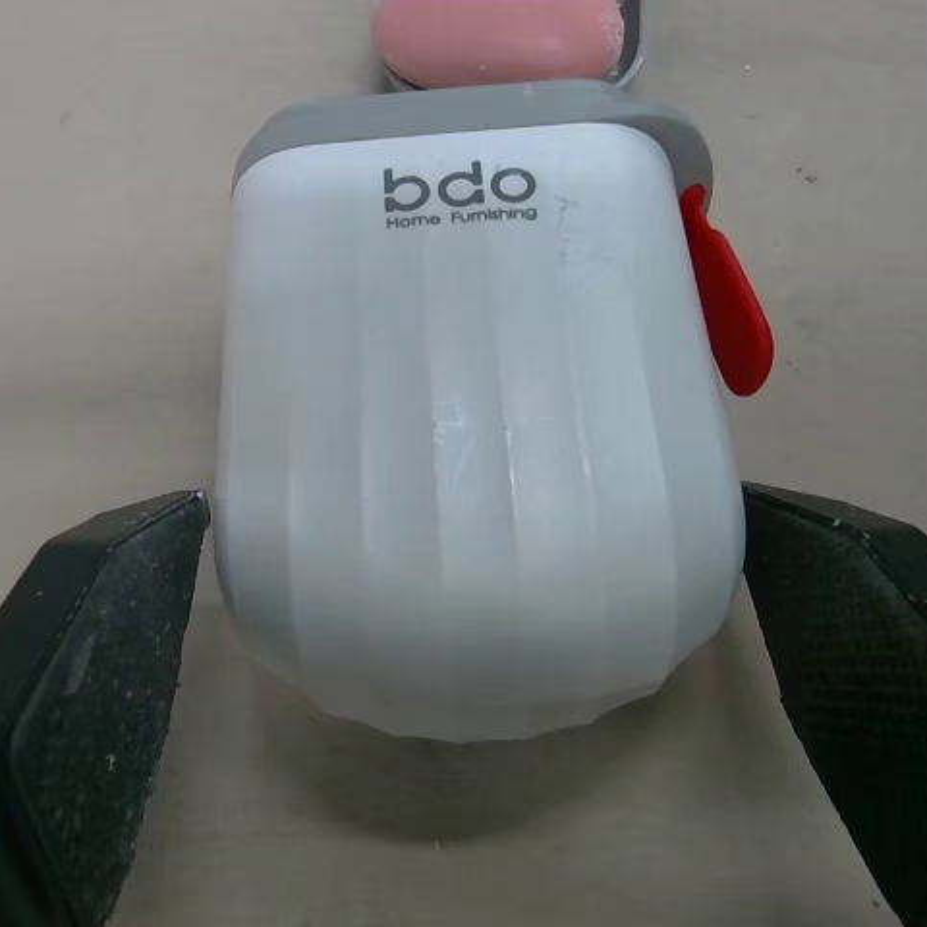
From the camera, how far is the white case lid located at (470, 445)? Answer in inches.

About 3.1 in.

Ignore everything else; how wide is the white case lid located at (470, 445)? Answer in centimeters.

Probably around 5.7 cm.

